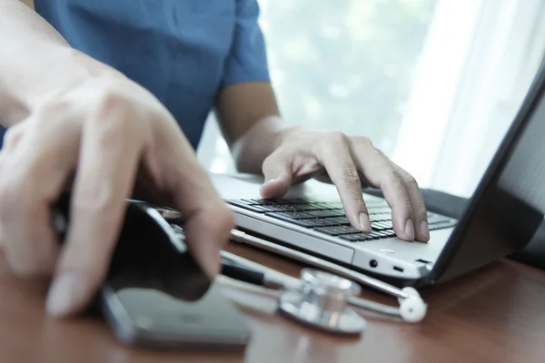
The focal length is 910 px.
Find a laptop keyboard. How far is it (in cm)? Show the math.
Pixel: (331, 217)
Endpoints: (226, 201), (451, 226)
Size in the image = √((451 - 226)² + (226 - 201)²) = 226 px
True size ≈ 18.2 cm
Distance = focal length × true size / size in the image = 910 × 18.2 / 226 = 73.3 cm
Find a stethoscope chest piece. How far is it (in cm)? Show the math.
Pixel: (323, 303)
Endpoints: (286, 291), (366, 323)
Size in the image = √((366 - 286)² + (323 - 291)²) = 86 px
True size ≈ 4.8 cm
Distance = focal length × true size / size in the image = 910 × 4.8 / 86 = 50.8 cm
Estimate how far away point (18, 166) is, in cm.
44.5
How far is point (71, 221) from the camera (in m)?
0.442
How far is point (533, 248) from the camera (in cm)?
90.6
